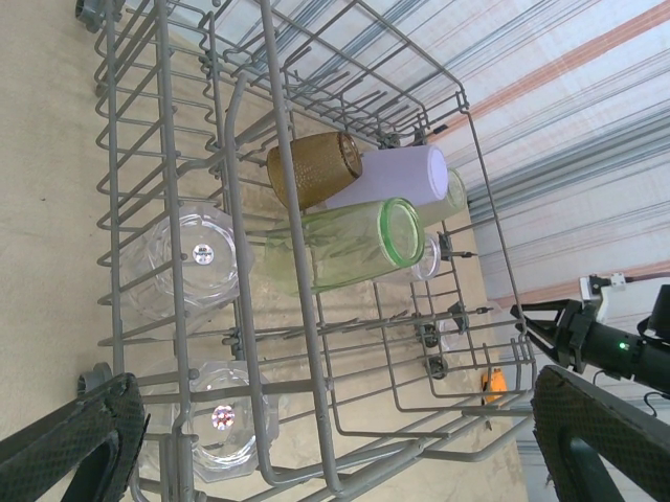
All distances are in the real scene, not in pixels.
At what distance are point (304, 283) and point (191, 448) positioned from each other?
3.94 inches

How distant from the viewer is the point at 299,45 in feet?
1.783

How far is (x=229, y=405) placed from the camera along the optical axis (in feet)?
0.772

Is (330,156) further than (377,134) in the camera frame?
No

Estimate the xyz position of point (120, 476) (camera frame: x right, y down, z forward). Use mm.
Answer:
(-45, 49, 87)

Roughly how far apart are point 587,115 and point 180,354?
824 millimetres

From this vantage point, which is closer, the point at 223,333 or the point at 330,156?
the point at 223,333

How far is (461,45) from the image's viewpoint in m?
0.571

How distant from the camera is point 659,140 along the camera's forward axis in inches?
30.14

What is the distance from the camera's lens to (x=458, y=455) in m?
0.278

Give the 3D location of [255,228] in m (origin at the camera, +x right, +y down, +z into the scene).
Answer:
(-0.084, -0.022, 0.460)

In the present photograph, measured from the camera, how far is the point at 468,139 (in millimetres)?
785

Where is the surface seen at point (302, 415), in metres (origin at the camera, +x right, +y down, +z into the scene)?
(-0.030, 0.176, 0.426)

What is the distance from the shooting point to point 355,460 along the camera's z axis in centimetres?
18.2

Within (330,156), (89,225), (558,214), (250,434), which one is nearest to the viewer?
(250,434)

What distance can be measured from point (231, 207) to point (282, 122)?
4.5 centimetres

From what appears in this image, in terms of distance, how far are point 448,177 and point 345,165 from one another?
0.555 ft

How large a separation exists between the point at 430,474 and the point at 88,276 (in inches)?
19.66

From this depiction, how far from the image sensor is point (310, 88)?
2.010ft

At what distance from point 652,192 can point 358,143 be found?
22.78 inches

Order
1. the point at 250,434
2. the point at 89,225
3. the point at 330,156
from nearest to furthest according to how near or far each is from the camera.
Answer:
the point at 250,434 → the point at 89,225 → the point at 330,156

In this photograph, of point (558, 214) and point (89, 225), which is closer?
point (89, 225)

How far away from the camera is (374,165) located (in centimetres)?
45.1
